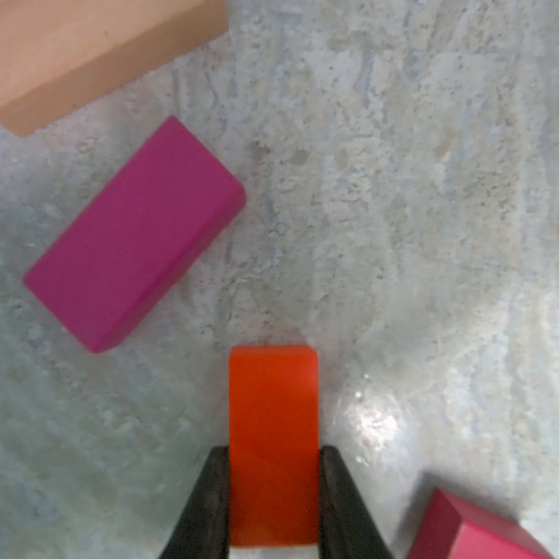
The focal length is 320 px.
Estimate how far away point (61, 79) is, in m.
0.087
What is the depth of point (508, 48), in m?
0.098
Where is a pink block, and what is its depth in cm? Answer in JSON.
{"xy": [172, 198], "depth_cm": 8.4}
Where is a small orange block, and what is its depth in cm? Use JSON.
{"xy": [272, 373], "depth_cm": 8.3}
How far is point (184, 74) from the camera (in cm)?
9.7
